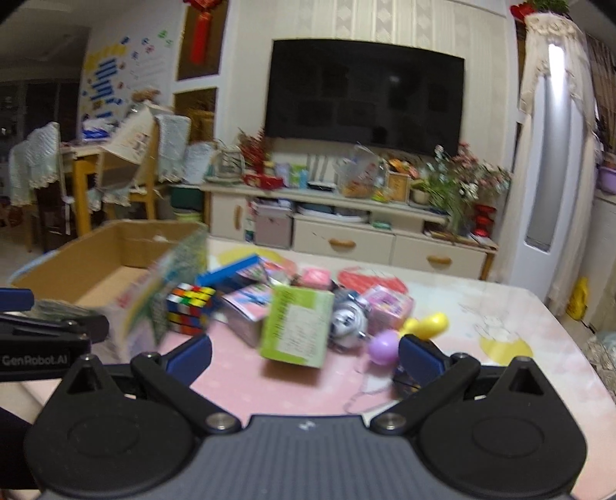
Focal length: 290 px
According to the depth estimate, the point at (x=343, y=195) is 1.5 metres from the camera.
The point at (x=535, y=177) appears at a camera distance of 1.1 metres.
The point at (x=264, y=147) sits 1.7 metres from the camera.
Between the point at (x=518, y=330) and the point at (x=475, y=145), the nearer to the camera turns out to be the point at (x=518, y=330).
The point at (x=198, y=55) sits 1.5 metres from the camera.
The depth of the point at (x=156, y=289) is 0.3 metres.
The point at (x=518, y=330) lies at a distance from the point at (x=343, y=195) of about 1.2 metres.
